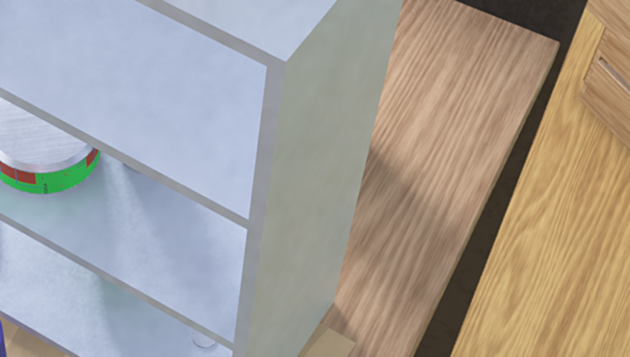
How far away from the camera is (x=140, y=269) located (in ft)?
3.090

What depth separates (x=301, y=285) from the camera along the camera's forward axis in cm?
97.5

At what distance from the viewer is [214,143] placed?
0.829 metres

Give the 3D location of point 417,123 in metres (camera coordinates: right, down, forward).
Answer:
(0.100, -0.054, 1.270)

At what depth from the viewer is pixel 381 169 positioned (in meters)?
1.229

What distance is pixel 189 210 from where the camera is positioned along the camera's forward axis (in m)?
0.979

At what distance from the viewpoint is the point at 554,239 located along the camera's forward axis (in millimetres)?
2134

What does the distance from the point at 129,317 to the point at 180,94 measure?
0.301 m

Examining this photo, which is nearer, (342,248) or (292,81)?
(292,81)

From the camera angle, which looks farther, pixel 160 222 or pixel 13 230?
pixel 13 230

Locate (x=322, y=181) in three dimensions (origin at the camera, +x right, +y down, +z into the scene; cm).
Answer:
(0.5, 0.2, 87.8)

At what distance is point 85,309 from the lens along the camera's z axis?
3.571ft

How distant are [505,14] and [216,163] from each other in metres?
0.626

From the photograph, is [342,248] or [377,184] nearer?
[342,248]

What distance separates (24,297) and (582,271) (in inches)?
47.92

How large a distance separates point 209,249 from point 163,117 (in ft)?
0.505

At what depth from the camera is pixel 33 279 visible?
110.1 cm

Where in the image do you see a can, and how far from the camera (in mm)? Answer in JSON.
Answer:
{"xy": [41, 154], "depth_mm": 951}
